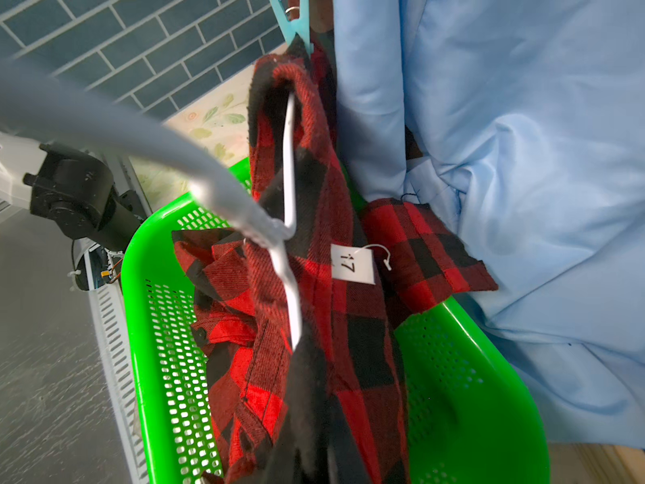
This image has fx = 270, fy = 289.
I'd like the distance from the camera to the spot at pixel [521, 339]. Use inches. 9.6 in or so.
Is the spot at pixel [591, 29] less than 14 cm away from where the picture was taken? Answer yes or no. no
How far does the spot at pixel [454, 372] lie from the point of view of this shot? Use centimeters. It's about 23.3 cm away.
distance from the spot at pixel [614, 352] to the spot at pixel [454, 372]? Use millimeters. Around 125 mm.
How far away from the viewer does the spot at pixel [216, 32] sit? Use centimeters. Depth: 57.4 cm.
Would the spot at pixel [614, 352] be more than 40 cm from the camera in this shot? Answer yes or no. no
